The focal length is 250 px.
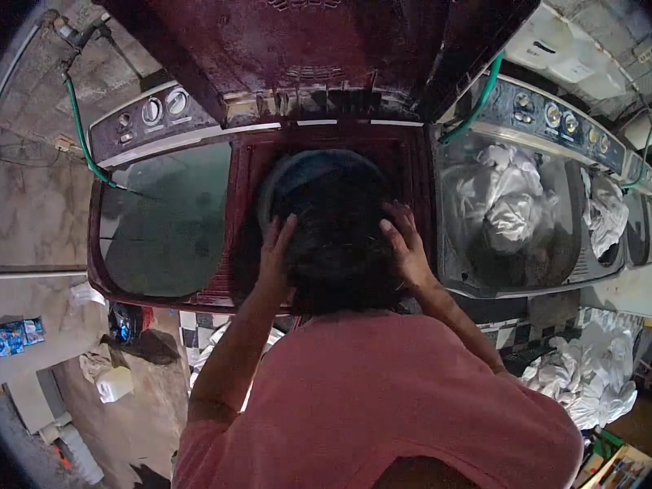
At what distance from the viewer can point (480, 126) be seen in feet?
1.478

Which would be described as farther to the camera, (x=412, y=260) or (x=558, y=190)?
(x=558, y=190)

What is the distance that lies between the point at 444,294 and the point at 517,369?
149.3cm

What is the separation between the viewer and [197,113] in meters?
0.419

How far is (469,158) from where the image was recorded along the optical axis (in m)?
0.572

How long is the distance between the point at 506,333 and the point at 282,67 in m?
1.857

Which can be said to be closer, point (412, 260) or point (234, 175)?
point (412, 260)

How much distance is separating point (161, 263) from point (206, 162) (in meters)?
0.429

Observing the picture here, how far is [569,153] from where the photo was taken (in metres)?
0.420

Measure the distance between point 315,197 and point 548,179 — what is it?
0.757m

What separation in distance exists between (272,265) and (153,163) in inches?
28.34

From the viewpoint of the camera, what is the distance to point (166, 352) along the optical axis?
1266 millimetres

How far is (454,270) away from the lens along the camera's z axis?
464 mm

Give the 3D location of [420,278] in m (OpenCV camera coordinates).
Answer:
(0.137, 0.050, 0.342)

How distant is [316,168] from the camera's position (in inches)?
20.49

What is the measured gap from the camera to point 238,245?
48.6 centimetres

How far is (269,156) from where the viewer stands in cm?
50.7

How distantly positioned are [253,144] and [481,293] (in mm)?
598

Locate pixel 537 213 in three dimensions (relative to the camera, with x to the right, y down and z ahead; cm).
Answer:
(65.1, -9.9, 56.4)

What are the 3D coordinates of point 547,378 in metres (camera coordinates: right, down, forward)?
(1.191, 0.732, 0.799)
